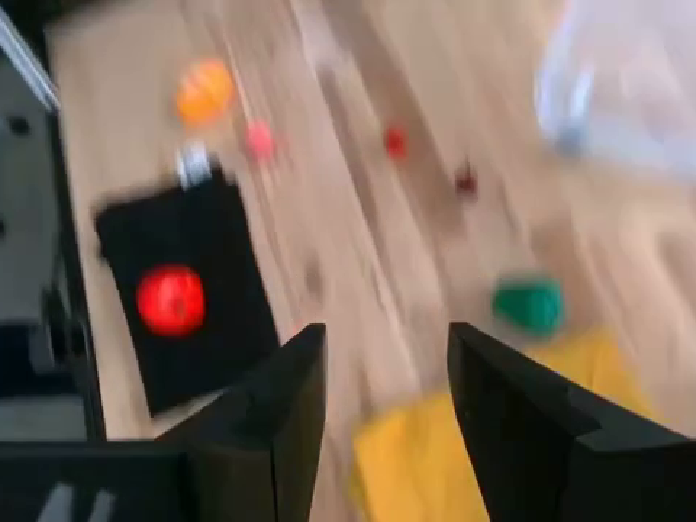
Along the camera's viewing axis, the spot at (635, 376) is 37 centimeters out.
The additional distance from the camera to the spot at (29, 154), beyond the spot at (583, 471), is 159 centimeters.
The spot at (331, 416) has a depth from the camera of 42 centimeters.
Seen from the camera, the spot at (403, 282) lies at a depth of 43 centimeters.
Measured from the camera, the farther of the spot at (239, 306) and the spot at (115, 457) is the spot at (239, 306).
